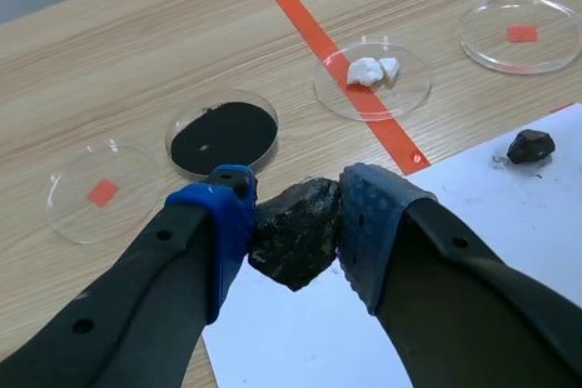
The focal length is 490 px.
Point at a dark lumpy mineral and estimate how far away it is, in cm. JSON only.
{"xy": [294, 247], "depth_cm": 14.1}
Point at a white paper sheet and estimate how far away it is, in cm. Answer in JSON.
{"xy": [512, 249], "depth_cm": 29.3}
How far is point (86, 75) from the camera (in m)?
0.475
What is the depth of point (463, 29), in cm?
41.5
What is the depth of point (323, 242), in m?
0.141
